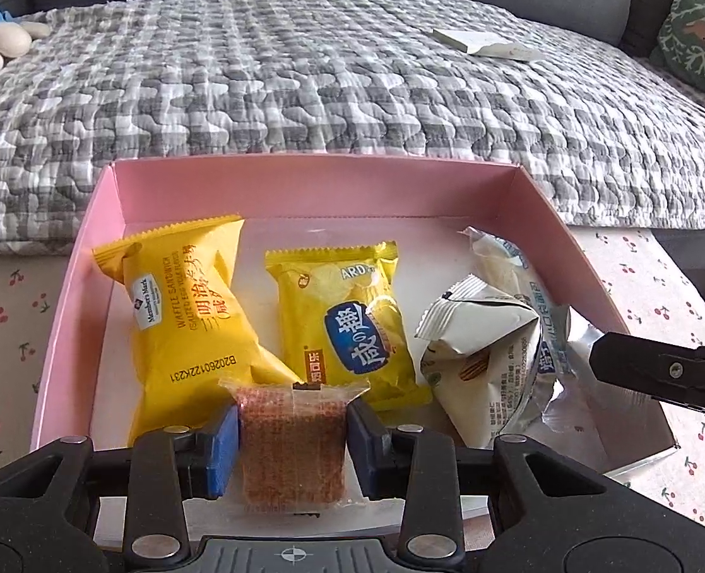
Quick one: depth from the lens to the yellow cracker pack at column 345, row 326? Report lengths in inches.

I'd say 7.7 in.

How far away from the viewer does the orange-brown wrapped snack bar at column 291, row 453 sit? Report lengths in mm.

128 mm or so.

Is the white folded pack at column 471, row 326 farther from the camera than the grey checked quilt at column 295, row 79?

Nope.

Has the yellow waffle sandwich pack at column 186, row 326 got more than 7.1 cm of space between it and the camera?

Yep.

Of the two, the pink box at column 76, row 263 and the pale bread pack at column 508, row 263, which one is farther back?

The pale bread pack is farther.

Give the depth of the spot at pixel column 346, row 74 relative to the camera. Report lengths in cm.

I'd estimate 31.3 cm.

